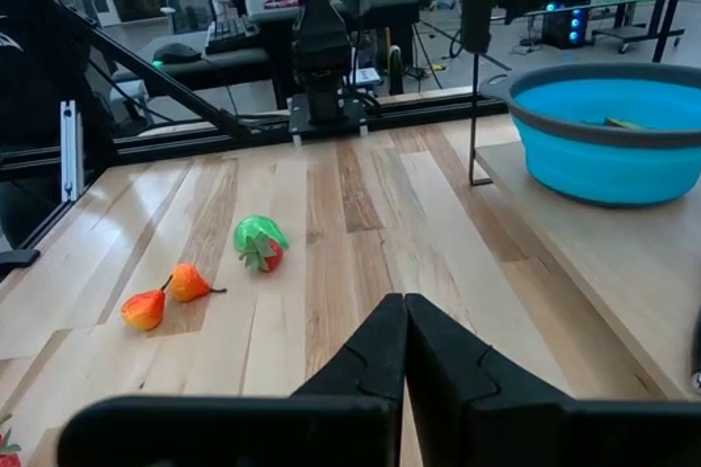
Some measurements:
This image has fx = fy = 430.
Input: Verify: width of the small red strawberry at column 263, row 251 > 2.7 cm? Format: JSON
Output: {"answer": true}
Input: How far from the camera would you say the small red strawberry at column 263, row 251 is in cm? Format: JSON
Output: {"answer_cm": 39.8}
